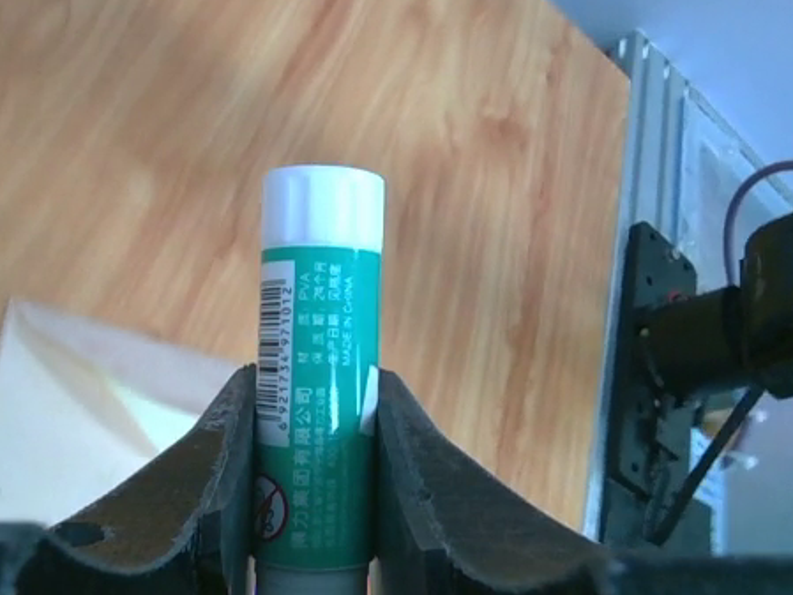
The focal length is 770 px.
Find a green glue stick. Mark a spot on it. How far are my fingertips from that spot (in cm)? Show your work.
Where the fingertips would meet: at (317, 384), depth ≈ 14.9 cm
Green glue stick: at (324, 200), depth ≈ 11.4 cm
Forward = object depth − fingertip depth = 11.4 − 14.9 = -3.5 cm
Right of the fingertips ≈ 0.1 cm
Down from the fingertips ≈ -3.2 cm
Distance = √(forward² + right² + down²) = √((-3.5)² + 0.1² + (-3.2)²) = 4.7 cm
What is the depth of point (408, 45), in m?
0.465
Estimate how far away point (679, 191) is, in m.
0.608
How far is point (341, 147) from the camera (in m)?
0.404
